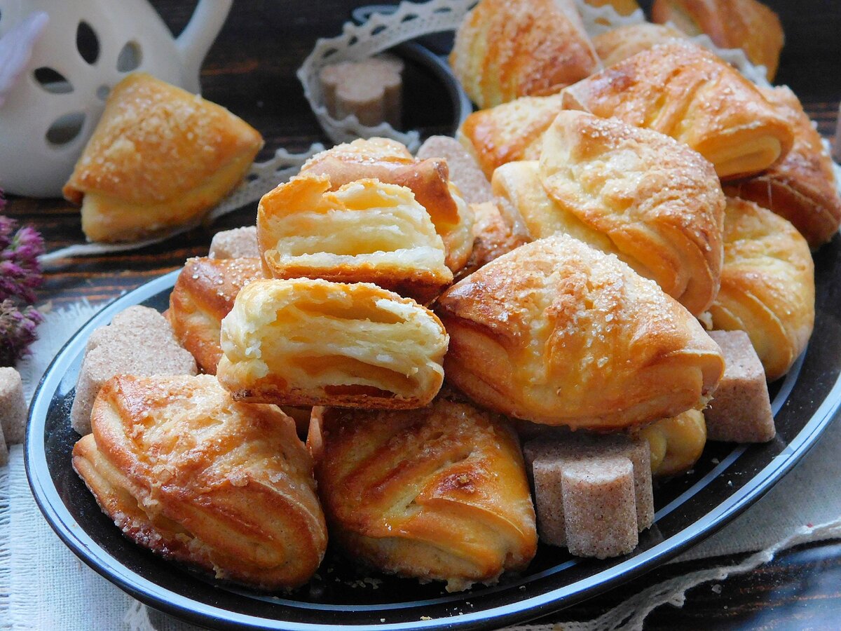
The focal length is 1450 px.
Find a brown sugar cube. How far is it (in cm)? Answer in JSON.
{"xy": [127, 357], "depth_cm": 42.8}
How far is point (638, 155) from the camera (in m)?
0.43
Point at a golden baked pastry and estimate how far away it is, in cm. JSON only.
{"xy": [575, 341], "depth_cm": 38.3}
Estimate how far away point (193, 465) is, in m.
0.37
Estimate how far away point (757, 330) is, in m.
0.45
